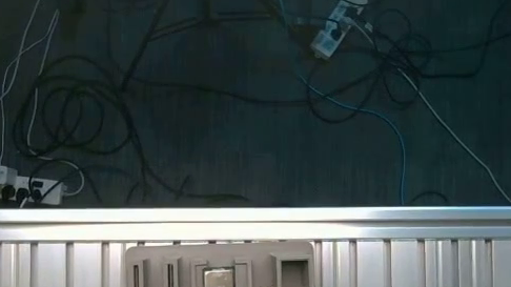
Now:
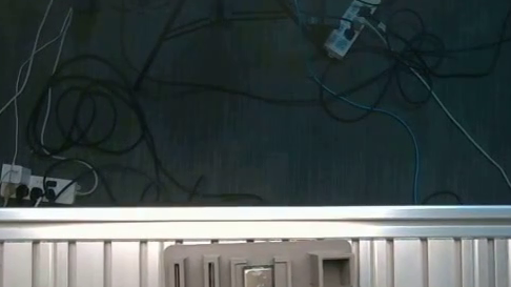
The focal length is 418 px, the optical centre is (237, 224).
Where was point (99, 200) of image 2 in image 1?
[85, 200]
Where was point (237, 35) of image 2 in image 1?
[223, 35]
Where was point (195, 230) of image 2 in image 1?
[157, 232]
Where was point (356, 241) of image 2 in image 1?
[319, 242]
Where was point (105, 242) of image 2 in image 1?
[67, 243]
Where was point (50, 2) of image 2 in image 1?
[37, 3]
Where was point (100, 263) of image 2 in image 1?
[62, 264]
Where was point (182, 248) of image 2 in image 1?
[144, 250]
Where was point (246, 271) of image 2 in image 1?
[206, 273]
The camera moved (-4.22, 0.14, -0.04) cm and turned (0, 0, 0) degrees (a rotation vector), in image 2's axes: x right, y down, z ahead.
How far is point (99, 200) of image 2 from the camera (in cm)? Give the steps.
Match in image 1: (85, 200)
Lens distortion: small
With the camera's turn undone = (85, 200) rotated by (0, 0, 0) degrees = (85, 200)
Parallax in x = 85 − 99 = -14 px
Pixels from centre = 85 − 237 = -152 px
Depth = (focal length × move right − pixels from centre × move ahead) / parallax = (418 × (-4.22) − (-152) × (-0.04)) / (-14) = (-1763.96 − 6.08) / (-14) = -1770.04 / (-14) = 126.4 cm
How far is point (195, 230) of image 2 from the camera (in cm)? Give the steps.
Match in image 1: (157, 232)
Lens distortion: small
With the camera's turn undone = (157, 232) rotated by (0, 0, 0) degrees = (157, 232)
Parallax in x = 157 − 195 = -38 px
Pixels from centre = 157 − 237 = -80 px
Depth = (focal length × move right − pixels from centre × move ahead) / parallax = (418 × (-4.22) − (-80) × (-0.04)) / (-38) = (-1763.96 − 3.2) / (-38) = -1767.16 / (-38) = 46.5 cm
